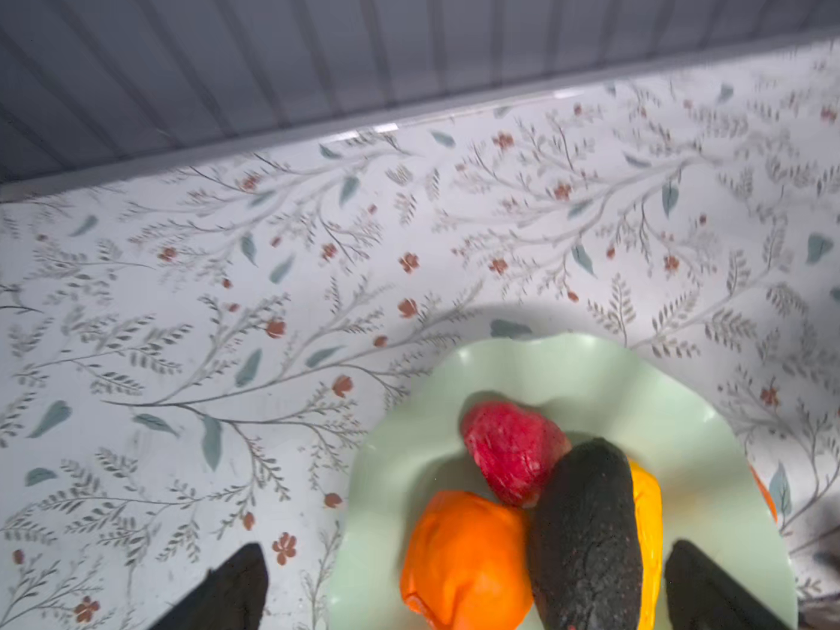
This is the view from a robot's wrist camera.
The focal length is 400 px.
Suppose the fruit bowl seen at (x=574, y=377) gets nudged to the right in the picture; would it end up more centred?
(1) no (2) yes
1
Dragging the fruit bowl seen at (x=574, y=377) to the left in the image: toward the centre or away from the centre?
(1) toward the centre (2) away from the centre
1
